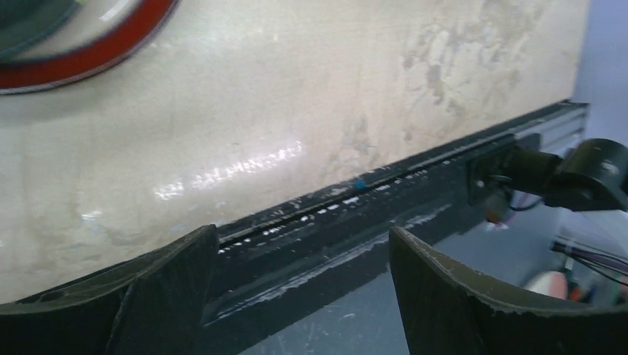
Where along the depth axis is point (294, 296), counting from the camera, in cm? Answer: Approx. 31.8 cm.
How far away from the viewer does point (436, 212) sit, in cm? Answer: Approx. 42.0 cm.
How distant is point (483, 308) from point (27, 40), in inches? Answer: Approx. 8.0 in.
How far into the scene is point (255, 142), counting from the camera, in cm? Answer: Approx. 26.2 cm.
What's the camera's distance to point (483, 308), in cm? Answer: Approx. 6.4 cm.
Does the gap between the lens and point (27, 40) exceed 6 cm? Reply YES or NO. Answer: YES.
